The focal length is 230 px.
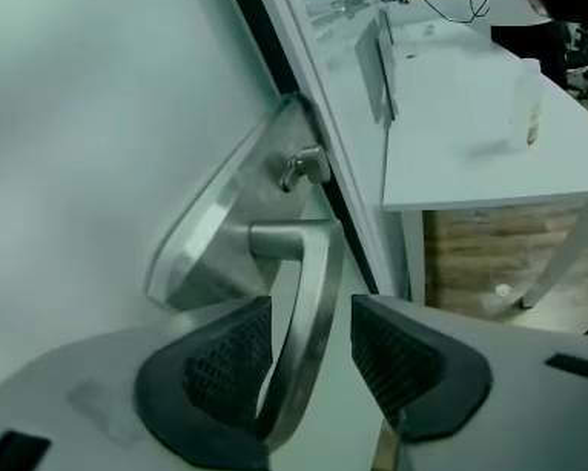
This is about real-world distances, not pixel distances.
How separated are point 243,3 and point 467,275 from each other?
4.061 ft

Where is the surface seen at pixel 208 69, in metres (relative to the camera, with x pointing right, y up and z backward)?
(-0.061, 0.109, -0.128)

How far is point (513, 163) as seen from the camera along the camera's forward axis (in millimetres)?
349

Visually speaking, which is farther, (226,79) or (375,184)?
(375,184)

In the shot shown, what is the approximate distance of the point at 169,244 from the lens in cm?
11.9

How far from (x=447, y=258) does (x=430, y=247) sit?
102 mm

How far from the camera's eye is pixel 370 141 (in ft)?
1.392

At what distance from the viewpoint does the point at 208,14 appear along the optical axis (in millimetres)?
114

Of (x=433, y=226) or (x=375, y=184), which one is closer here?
(x=375, y=184)

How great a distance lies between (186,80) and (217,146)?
48 millimetres

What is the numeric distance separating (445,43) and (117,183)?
62.50 inches

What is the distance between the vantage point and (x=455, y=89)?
576 mm

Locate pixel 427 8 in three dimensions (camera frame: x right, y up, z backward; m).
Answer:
(1.065, 1.760, -1.116)

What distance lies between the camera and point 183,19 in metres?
0.102

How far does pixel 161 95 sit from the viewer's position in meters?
0.107

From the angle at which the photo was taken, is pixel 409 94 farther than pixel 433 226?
No

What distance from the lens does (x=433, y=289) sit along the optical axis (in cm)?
98.7
